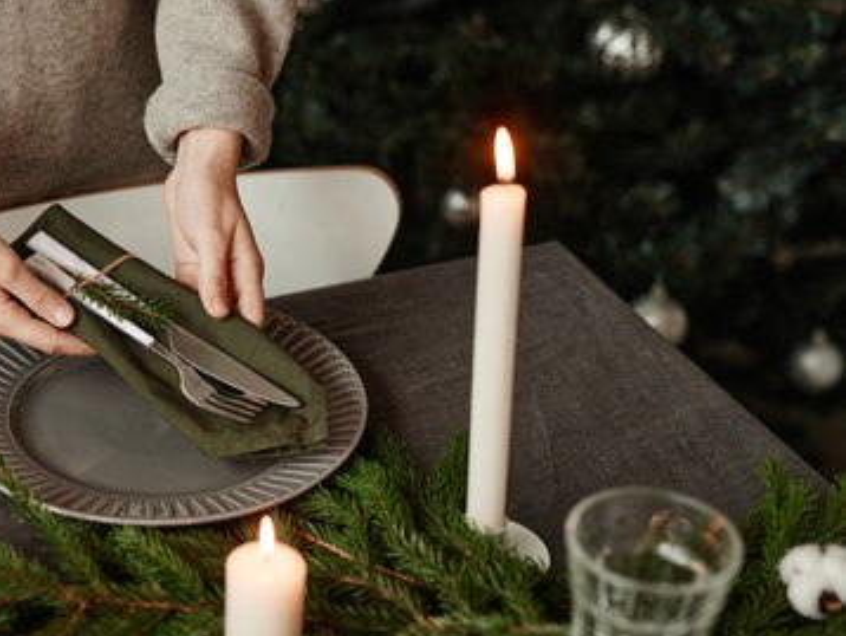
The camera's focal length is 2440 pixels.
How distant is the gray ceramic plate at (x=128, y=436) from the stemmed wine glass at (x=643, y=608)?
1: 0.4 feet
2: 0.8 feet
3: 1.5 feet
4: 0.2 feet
3
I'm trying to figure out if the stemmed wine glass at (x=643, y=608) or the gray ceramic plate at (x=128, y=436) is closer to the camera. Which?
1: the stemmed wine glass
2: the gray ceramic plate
1
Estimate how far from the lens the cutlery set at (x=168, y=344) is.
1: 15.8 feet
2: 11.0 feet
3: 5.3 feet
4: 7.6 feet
3
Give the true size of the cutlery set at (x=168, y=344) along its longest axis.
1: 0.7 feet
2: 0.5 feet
1
